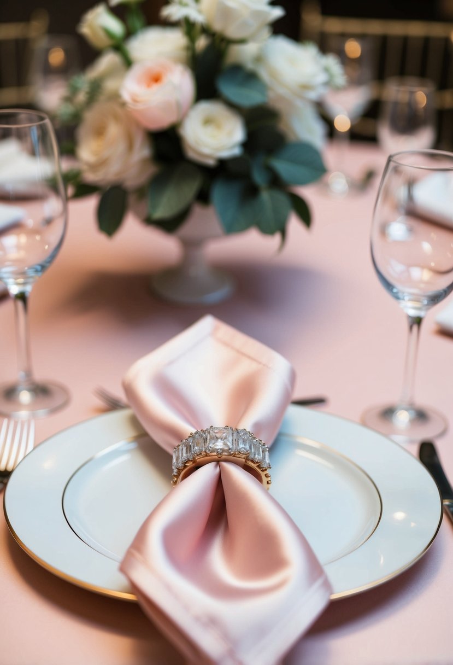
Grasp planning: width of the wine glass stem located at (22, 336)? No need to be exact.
1 cm
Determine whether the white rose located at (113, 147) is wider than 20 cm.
no
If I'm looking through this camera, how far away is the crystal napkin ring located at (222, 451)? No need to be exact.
75 cm
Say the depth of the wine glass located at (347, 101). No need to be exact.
145 cm
